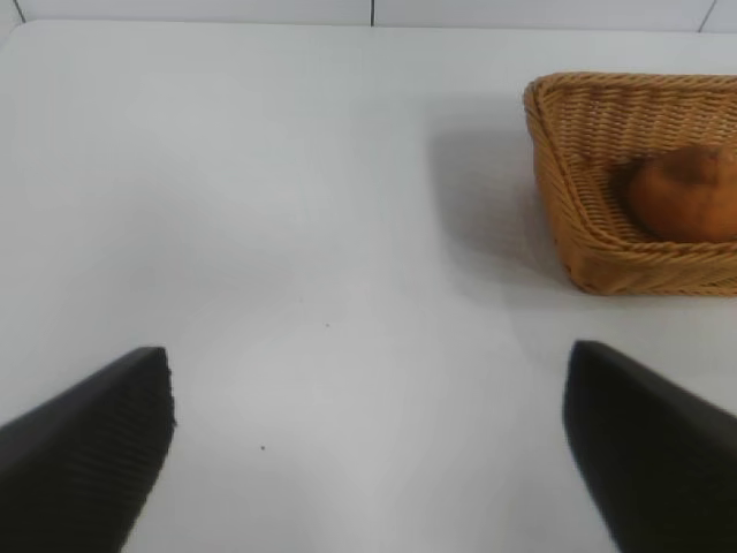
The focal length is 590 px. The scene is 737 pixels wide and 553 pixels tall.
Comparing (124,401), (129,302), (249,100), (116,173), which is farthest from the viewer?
(249,100)

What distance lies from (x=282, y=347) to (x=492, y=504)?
0.559 ft

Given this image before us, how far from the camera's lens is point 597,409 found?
111 mm

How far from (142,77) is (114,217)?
0.188 meters

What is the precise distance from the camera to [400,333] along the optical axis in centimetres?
42.9

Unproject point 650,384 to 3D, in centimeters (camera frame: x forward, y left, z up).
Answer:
(9.9, -4.5, -2.0)

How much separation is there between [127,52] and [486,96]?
375 millimetres

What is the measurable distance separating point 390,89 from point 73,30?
13.72 inches

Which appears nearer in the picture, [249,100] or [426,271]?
[426,271]

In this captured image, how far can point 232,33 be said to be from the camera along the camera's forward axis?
65.4 centimetres

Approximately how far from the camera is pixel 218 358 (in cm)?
40.9

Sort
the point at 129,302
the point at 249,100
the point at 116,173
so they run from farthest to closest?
the point at 249,100, the point at 116,173, the point at 129,302

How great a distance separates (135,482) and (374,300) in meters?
0.341

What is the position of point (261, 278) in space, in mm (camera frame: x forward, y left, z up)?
(453, 87, -13)

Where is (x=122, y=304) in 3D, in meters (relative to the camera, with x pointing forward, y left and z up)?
(0.432, 0.183, -0.032)

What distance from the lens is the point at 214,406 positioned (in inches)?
15.28

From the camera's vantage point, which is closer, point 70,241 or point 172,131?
point 70,241

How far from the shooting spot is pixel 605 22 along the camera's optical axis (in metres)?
0.693

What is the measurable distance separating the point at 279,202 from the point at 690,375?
1.111 ft

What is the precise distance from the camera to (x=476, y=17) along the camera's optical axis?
2.231 feet

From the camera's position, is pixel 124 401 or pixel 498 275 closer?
pixel 124 401

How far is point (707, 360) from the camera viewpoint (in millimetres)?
427

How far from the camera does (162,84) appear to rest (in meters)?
0.592
